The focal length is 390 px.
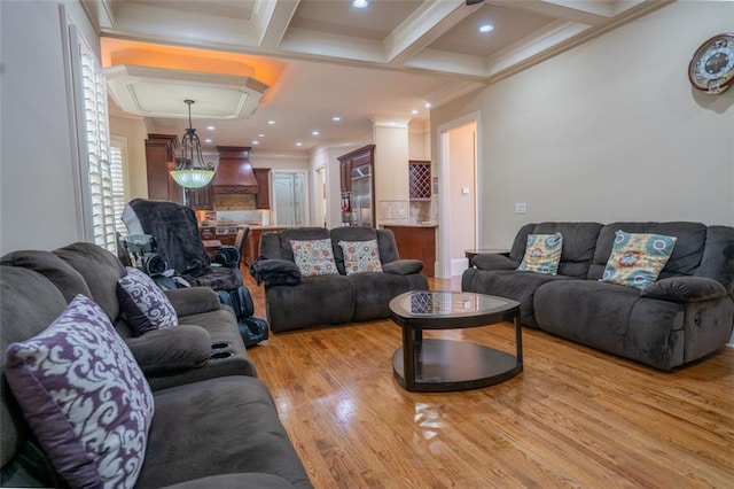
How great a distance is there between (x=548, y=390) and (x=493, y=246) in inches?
120

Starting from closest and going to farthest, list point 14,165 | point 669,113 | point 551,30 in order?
point 14,165 < point 669,113 < point 551,30

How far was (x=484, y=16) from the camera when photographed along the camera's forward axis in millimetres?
3754

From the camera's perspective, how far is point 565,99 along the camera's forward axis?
4102mm

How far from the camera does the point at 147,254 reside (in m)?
3.13

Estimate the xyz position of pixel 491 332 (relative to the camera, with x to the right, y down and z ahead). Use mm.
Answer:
(1123, 792, 3562)

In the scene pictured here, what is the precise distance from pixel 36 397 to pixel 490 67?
527cm

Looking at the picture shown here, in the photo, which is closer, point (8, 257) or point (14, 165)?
point (8, 257)

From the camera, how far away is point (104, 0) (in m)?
3.08

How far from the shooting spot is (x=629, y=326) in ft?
8.74

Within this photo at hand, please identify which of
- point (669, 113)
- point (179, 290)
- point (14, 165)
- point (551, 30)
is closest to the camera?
point (14, 165)

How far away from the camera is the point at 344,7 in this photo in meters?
3.52

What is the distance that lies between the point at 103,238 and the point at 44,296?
2.14 meters

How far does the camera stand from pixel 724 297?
8.93 ft

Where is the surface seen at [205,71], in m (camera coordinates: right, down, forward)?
(-1.83, -1.96, 4.49)

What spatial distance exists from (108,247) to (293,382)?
6.21 feet

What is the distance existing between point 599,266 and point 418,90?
3.51 metres

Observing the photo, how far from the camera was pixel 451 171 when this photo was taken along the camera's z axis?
6.42 m

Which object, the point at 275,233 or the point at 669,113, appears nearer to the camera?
the point at 669,113

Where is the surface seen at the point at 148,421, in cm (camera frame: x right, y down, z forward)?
(-60, 49, 109)

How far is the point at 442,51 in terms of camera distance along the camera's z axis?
15.2ft

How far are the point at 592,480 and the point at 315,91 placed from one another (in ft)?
17.2

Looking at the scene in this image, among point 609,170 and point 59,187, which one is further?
point 609,170
